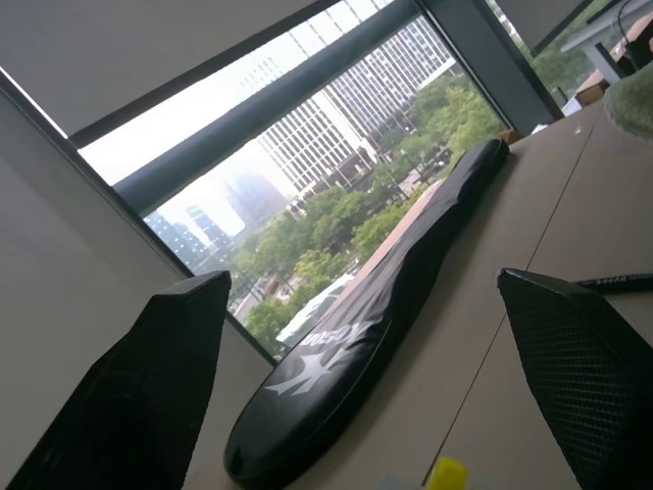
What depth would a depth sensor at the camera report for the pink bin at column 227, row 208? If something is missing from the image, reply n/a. n/a
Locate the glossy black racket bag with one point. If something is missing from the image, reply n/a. column 377, row 326
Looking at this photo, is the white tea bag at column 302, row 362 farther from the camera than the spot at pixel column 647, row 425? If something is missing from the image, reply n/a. n/a
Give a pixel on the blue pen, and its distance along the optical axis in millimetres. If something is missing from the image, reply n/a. n/a
